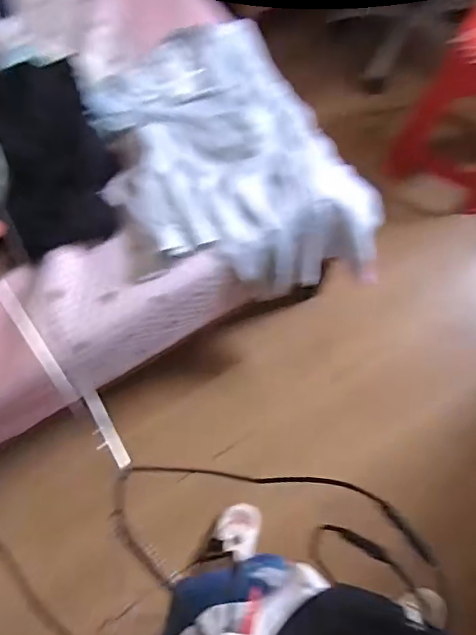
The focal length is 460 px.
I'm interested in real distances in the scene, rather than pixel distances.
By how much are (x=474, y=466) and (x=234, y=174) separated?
1369mm

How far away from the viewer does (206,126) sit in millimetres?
905

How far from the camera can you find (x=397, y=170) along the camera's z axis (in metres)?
1.579

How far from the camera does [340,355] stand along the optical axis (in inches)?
62.88

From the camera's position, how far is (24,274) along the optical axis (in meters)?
0.841

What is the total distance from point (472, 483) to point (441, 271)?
743 millimetres

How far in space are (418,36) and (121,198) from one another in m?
1.156

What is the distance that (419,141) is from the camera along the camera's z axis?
1497 mm

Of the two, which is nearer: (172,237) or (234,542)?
(172,237)

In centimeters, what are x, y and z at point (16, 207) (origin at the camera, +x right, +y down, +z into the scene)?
(-40.4, -20.1, 84.7)

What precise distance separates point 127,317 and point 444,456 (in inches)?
51.85

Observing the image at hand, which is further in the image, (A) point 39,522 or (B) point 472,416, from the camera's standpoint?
(B) point 472,416

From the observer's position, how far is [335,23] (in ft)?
5.048

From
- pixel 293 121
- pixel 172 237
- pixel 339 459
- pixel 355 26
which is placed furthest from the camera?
pixel 339 459

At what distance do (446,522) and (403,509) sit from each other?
0.143 metres

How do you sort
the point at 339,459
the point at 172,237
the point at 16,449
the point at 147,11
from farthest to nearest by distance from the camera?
the point at 339,459, the point at 16,449, the point at 147,11, the point at 172,237

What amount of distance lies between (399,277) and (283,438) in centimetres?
70.3

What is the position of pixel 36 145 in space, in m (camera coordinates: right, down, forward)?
(-0.366, -0.314, 0.847)

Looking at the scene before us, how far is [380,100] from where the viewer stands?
1577 millimetres

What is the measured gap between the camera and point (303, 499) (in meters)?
1.400

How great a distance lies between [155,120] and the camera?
0.912m

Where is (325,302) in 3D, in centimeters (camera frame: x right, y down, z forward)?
(28.8, -4.8, 152.6)

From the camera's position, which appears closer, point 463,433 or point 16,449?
point 16,449
